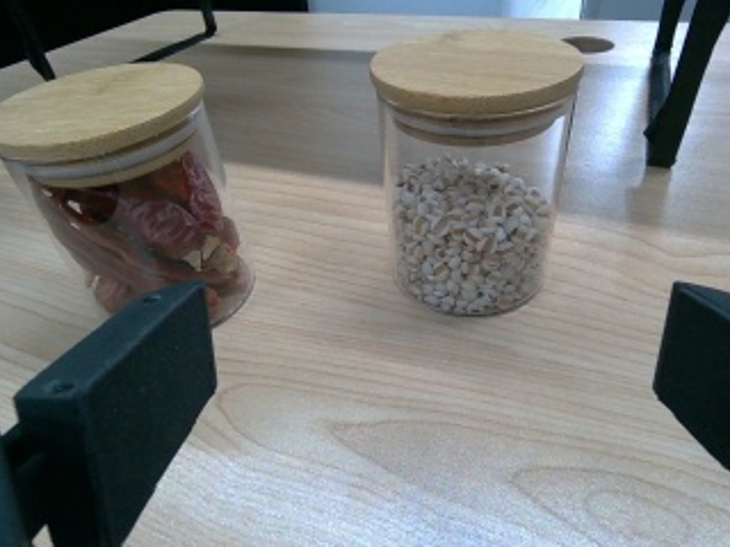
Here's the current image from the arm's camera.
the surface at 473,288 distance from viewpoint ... 19 cm
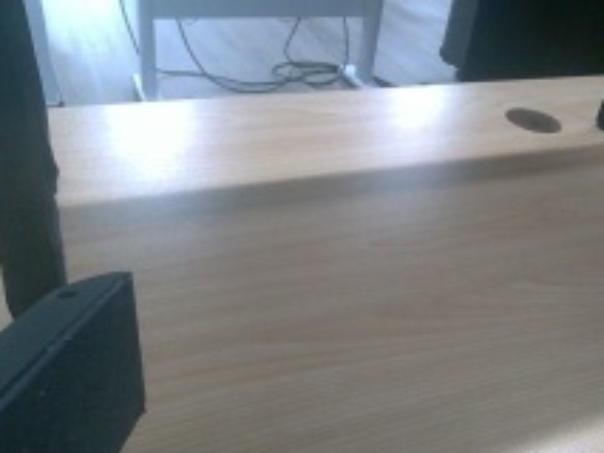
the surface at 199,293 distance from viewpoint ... 26 cm
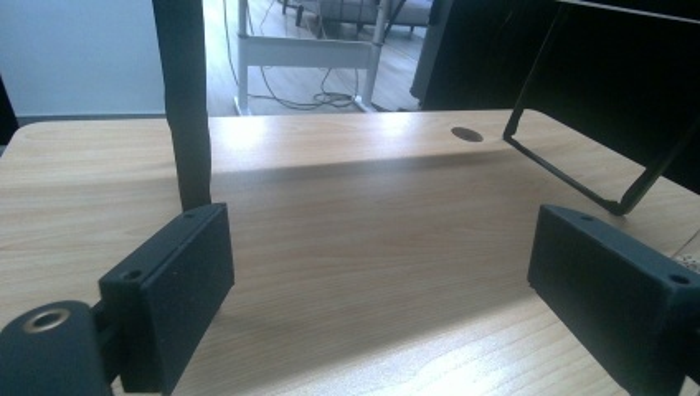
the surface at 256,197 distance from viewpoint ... 29 cm
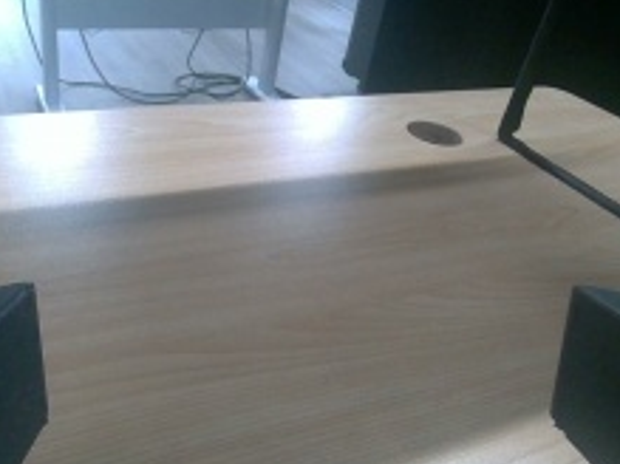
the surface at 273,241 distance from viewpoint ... 32 cm
